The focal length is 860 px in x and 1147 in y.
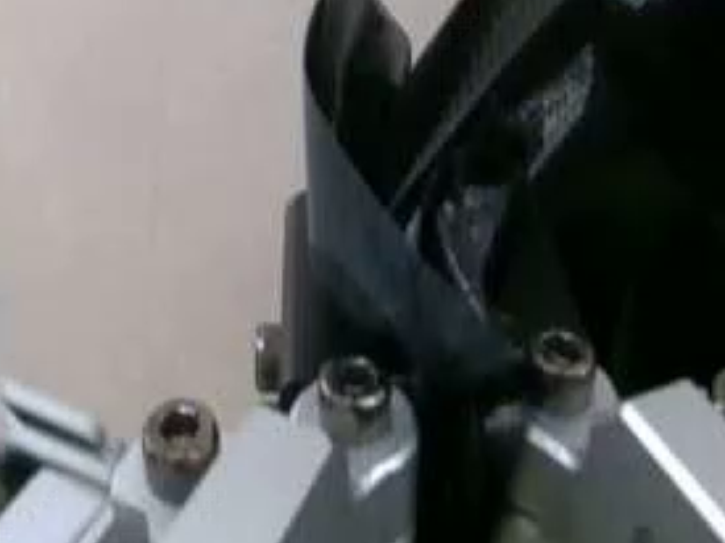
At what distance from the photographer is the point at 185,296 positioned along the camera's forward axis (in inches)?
16.30

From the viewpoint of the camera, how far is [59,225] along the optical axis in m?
0.439

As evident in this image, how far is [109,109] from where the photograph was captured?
42.0 centimetres

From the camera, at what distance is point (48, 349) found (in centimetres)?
45.0

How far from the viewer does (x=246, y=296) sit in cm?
40.5

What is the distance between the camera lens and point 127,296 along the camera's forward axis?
16.82 inches

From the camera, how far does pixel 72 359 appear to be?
445 mm

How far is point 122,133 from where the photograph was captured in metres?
0.419
